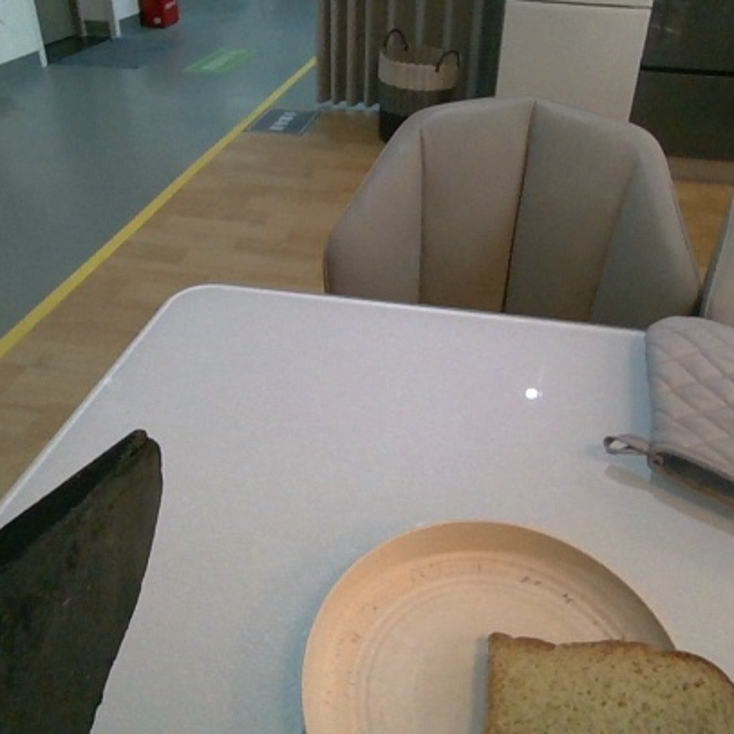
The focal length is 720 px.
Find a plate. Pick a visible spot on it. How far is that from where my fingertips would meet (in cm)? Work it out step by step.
Where the fingertips would meet: at (449, 462), depth ≈ 10.2 cm
Plate: at (405, 628), depth ≈ 46.5 cm
Ahead = object depth - fingertip depth = 46.5 - 10.2 = 36.3 cm
Right of the fingertips ≈ 0.4 cm
Down from the fingertips ≈ 18.4 cm
Distance = √(ahead² + right² + down²) = √(36.3² + 0.4² + 18.4²) = 40.7 cm
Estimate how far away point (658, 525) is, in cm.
54.8
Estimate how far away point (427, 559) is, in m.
0.495
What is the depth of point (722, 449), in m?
0.572
